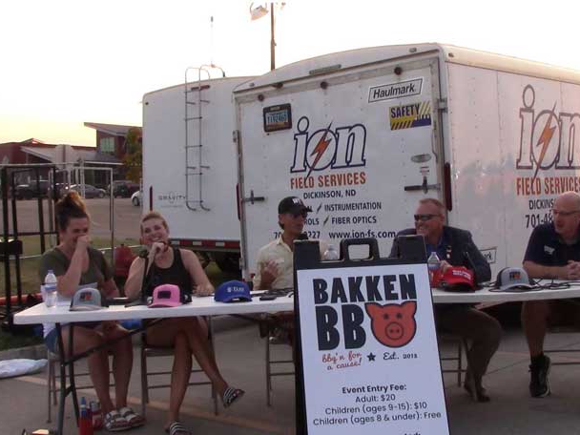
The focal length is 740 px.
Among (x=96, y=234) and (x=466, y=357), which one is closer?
(x=466, y=357)

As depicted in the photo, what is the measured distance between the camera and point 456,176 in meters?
6.25

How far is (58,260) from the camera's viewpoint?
487 cm

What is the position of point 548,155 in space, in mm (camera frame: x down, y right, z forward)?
(-615, 2549, 7284)

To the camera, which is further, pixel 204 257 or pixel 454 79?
pixel 204 257

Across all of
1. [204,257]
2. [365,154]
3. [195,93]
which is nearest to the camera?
[365,154]

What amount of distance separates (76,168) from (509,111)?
633 cm

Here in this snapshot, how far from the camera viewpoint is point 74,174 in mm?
11355

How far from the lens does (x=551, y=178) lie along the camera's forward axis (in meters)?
7.37

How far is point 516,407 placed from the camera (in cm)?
501

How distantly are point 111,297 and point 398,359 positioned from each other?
7.76ft

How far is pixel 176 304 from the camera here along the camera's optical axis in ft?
13.5

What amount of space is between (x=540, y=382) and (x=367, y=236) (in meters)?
2.19

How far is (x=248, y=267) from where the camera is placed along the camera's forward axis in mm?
8030

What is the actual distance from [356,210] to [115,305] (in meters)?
3.12

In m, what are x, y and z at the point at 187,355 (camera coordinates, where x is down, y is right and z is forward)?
(0.87, -0.65, 4.72)

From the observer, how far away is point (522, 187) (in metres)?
7.00

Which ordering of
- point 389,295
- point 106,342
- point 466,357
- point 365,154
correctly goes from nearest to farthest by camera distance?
point 389,295 < point 106,342 < point 466,357 < point 365,154

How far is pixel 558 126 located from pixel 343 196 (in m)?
2.33

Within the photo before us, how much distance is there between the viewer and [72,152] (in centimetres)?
1232

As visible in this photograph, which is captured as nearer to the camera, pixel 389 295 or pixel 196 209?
pixel 389 295

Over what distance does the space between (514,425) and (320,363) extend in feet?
5.94

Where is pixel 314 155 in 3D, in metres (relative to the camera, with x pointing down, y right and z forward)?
(-0.61, 0.24, 7.21)
